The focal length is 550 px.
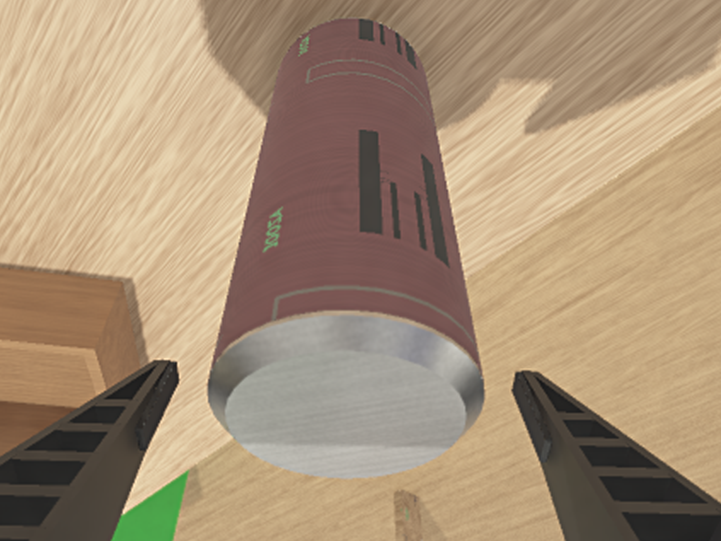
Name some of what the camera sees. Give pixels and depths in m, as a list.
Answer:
- can [348,272]: 0.093 m

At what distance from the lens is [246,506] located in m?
2.220

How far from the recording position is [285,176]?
120 millimetres

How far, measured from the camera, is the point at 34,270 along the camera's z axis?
0.843 feet

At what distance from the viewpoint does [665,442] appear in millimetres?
1857

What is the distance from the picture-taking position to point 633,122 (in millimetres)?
207

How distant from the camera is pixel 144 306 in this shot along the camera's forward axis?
27.4 cm

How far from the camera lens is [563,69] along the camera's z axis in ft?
0.635

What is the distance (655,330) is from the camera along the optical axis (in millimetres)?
1447
